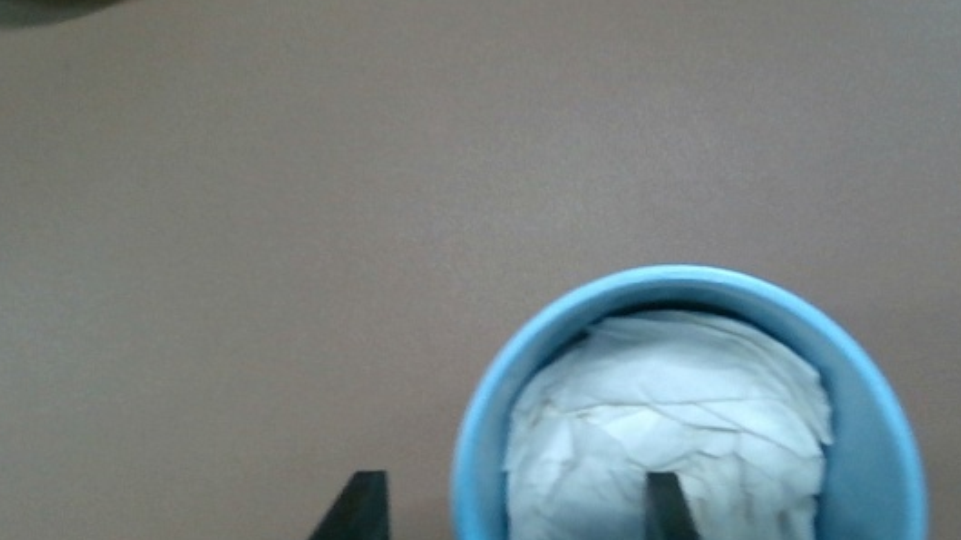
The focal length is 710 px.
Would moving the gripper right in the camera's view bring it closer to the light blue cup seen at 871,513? Yes.
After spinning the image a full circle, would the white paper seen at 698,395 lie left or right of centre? Right.
